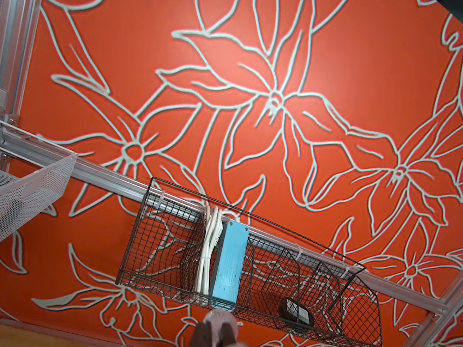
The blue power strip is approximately 2 in in width.
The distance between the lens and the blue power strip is 19 in.
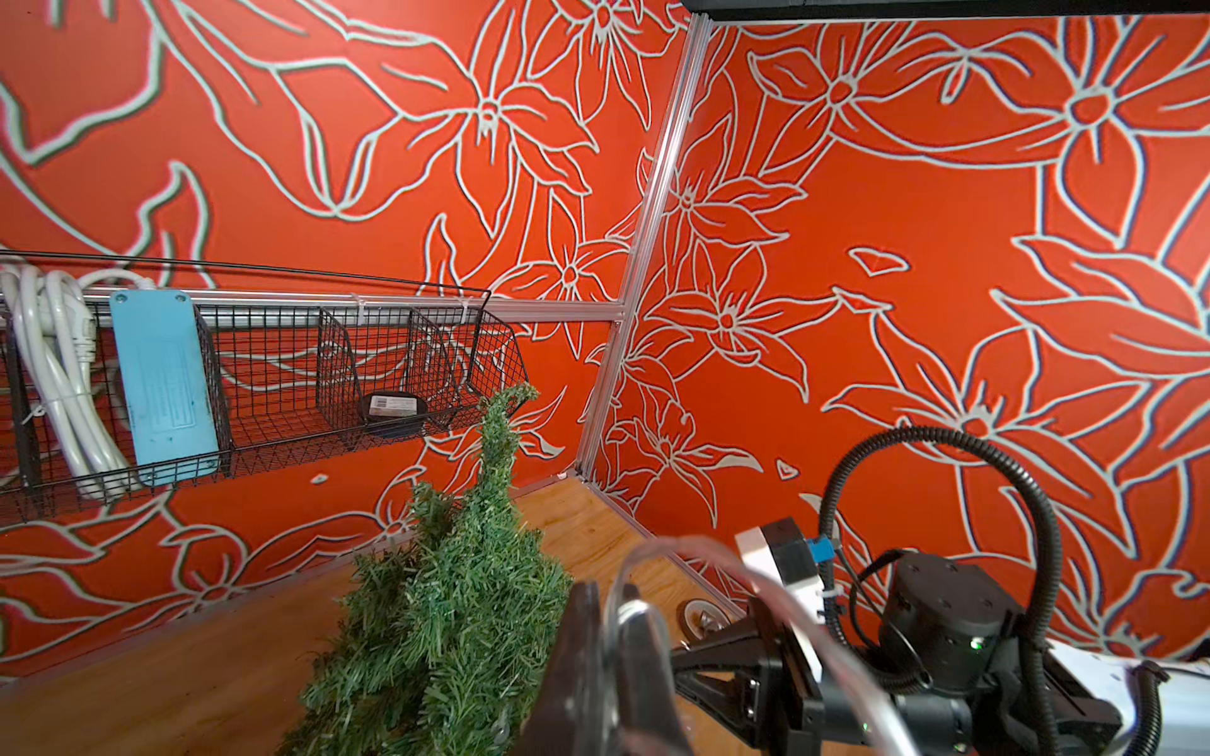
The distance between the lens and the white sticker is 22 in.
